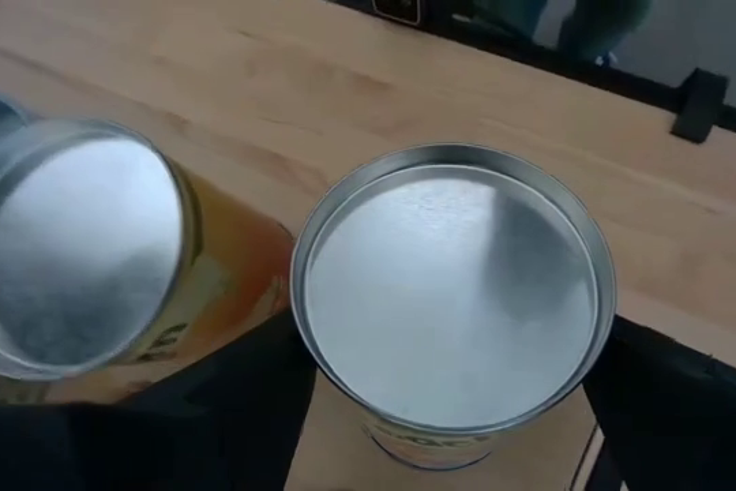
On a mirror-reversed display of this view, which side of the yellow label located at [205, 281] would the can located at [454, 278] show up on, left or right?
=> left
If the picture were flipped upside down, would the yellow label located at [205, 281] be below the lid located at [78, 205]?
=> no
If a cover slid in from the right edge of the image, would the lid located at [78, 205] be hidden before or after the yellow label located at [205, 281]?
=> after
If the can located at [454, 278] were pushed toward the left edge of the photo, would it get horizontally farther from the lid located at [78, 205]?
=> no
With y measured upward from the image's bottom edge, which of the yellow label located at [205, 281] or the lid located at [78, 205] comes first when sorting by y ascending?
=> the yellow label
